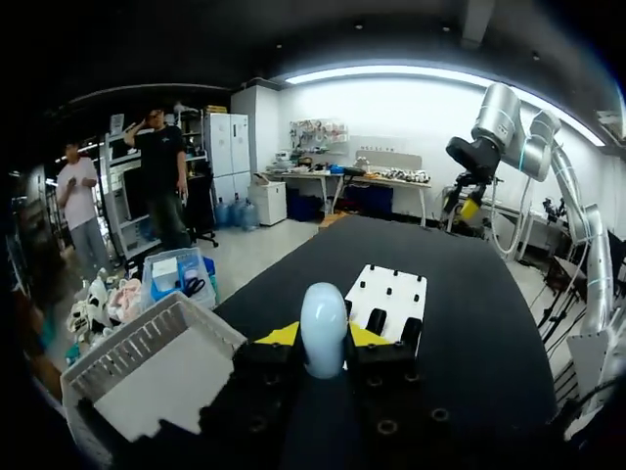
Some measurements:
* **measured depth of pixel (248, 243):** 2.47 meters.
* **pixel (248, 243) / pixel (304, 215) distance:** 1.07 meters.
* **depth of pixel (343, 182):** 2.95 meters.
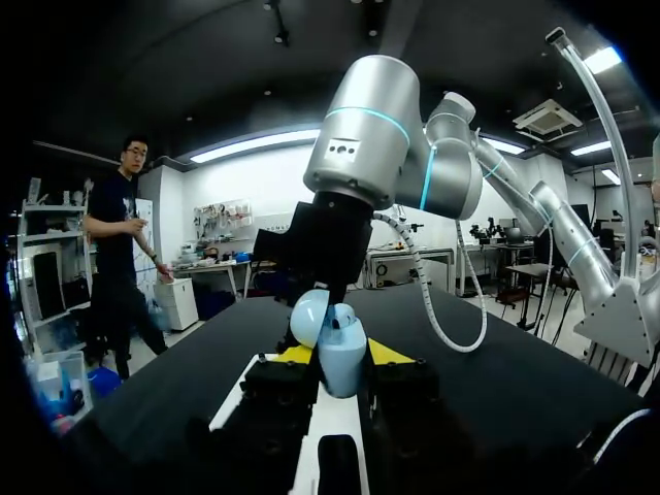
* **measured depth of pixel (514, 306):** 2.04 meters.
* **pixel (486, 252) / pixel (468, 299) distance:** 1.10 meters.
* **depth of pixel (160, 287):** 1.92 meters.
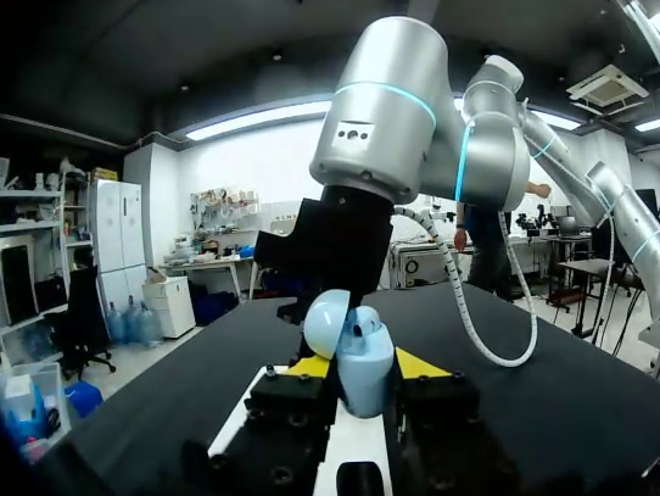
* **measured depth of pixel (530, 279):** 2.80 meters.
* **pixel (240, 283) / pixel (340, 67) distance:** 3.01 meters.
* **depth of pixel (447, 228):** 2.80 meters.
